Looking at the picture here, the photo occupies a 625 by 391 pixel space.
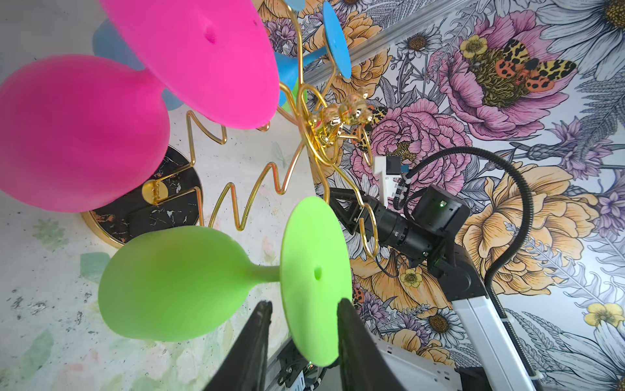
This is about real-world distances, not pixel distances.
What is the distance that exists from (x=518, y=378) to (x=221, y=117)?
532mm

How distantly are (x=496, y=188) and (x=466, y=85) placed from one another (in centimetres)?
29.0

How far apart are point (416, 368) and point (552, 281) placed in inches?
17.68

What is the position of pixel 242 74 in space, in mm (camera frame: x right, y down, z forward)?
(-27, -46, 94)

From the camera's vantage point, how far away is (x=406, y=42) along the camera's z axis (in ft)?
2.334

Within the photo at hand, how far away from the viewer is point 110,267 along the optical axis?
0.162 meters

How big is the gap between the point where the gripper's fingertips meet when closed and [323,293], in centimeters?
2.1

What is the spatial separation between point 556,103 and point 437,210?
51.7cm

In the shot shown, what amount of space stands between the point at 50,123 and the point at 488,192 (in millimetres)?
829

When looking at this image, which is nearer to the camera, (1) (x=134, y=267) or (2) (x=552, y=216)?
(1) (x=134, y=267)

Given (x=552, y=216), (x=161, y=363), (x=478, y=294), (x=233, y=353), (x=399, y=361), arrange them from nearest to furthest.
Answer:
(x=233, y=353)
(x=161, y=363)
(x=478, y=294)
(x=399, y=361)
(x=552, y=216)

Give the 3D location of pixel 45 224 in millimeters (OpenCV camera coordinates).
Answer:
(-283, 37, 239)

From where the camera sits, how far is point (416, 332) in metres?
0.728

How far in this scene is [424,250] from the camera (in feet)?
1.249

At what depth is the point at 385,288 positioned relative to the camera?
2.537 feet

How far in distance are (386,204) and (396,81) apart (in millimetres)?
517

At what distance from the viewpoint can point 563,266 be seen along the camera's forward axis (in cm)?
55.6

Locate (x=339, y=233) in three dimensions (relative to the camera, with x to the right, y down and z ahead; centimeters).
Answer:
(2.2, 2.7, 14.0)

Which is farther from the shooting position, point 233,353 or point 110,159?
point 110,159

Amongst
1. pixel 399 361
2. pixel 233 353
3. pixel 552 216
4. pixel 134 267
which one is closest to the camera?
pixel 233 353

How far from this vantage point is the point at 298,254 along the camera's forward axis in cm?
10.0

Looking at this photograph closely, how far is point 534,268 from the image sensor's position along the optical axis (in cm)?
58.2

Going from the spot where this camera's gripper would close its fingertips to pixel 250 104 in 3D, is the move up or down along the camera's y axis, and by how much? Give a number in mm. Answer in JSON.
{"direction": "up", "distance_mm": 84}

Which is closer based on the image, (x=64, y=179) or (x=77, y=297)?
(x=64, y=179)

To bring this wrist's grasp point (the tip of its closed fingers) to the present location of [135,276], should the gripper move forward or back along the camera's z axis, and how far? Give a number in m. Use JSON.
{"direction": "forward", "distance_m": 0.052}

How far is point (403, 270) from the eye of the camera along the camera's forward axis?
0.744m

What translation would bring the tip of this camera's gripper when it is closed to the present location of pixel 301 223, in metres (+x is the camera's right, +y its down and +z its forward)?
(-0.001, -0.035, 0.012)
